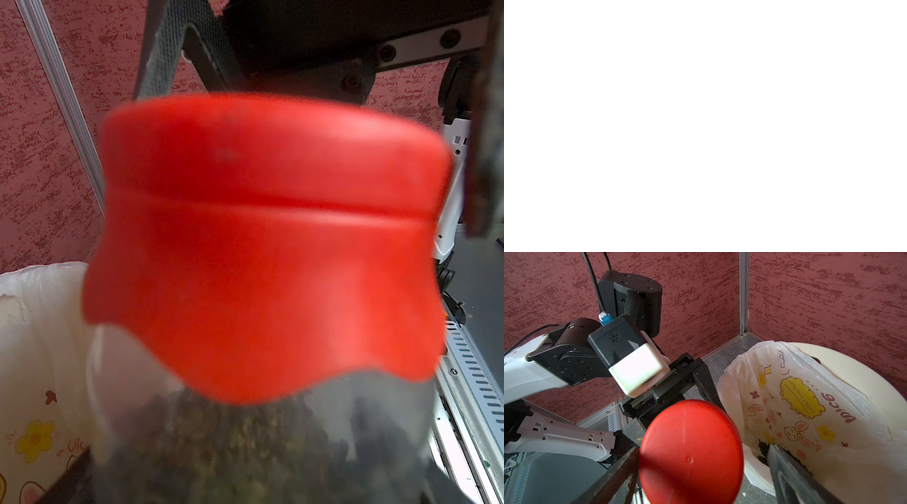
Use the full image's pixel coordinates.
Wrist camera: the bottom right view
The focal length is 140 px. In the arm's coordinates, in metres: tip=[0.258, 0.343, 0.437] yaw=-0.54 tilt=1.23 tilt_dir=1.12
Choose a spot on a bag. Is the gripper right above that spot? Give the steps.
Bag: pixel (739, 383)
Where the gripper would land: (703, 455)
Offset right in the picture ≈ 0.046 m
Offset up in the picture ≈ 0.174 m
Picture right, in the arm's axes = (cos(yaw), sin(yaw)) = (cos(-0.54), sin(-0.54)) = (0.858, -0.514)
Picture up, in the arm's axes = (-sin(yaw), cos(yaw)) = (0.514, 0.858)
Move = offset right * picture right + offset up * picture up = 0.046 * (0.858, -0.514) + 0.174 * (0.514, 0.858) = (0.129, 0.126) m
Target = tip + move = (0.258, 0.343) + (0.129, 0.126) = (0.387, 0.469) m
Length of the move = sqrt(0.129^2 + 0.126^2) = 0.180 m
Lined up (within 0.02 m)? 0.180 >= 0.02, so no
